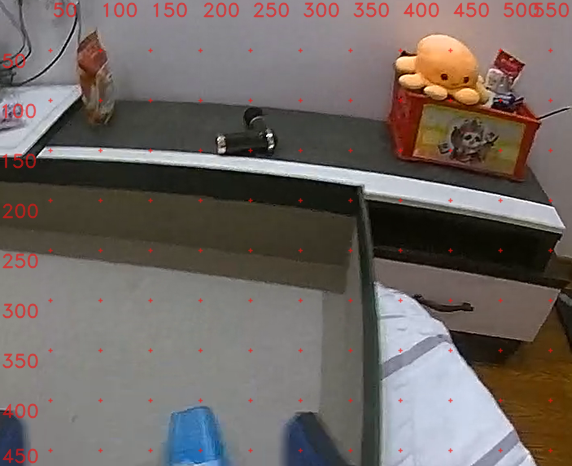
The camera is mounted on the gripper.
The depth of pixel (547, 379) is 115.3 cm.
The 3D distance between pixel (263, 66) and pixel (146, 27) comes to 30.6 cm.
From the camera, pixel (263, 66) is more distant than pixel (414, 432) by 99.7 cm.
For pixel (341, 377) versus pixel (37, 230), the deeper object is pixel (37, 230).
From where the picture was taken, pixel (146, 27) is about 115.1 cm away.
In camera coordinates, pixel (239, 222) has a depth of 28.1 cm.
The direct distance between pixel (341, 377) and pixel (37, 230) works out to 20.9 cm.
